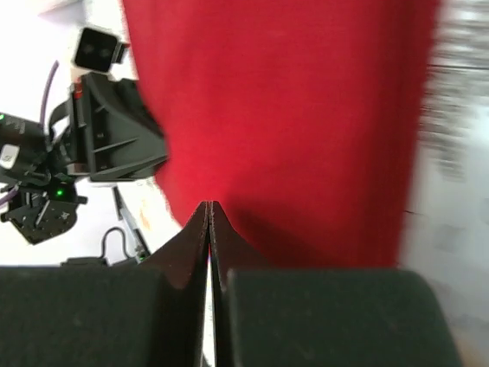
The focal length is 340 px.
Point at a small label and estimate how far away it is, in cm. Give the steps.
Pixel: (9, 153)
Opposite edges: (4, 167), (12, 146)
Size in pixels = √((12 - 4)² + (167 - 146)²) = 22 px
Real size ≈ 2.3 cm
Depth = focal length × real size / size in pixels = 340 × 2.3 / 22 = 35.5 cm
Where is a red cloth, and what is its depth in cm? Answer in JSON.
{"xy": [279, 62], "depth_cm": 11.9}
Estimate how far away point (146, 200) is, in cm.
49.4
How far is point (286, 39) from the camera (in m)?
0.11
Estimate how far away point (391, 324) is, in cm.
3.0
